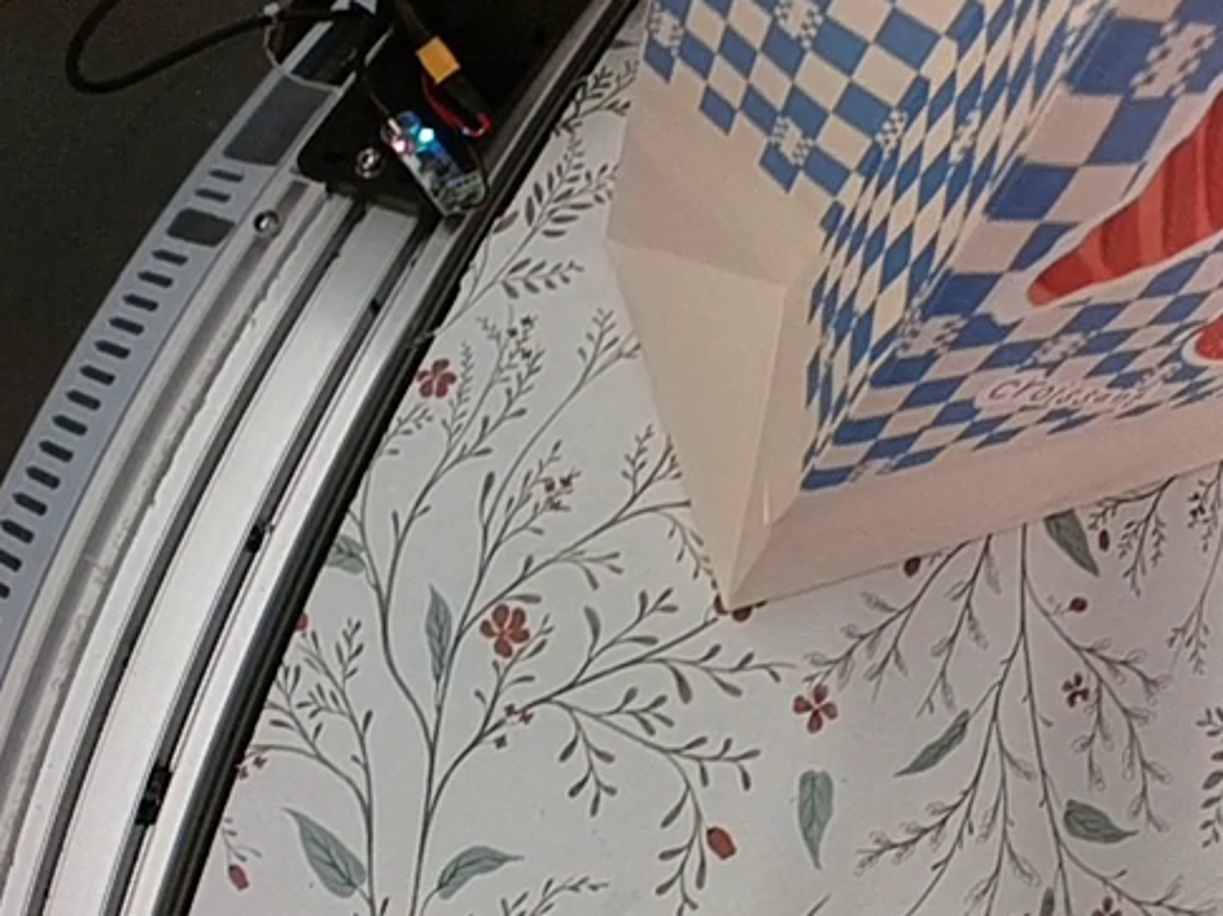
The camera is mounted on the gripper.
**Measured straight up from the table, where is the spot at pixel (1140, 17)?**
It's 224 millimetres up.

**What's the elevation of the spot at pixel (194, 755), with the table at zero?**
It's 0 millimetres up.

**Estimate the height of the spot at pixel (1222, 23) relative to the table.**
Its height is 225 millimetres.

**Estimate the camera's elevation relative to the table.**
The camera is at 273 millimetres.

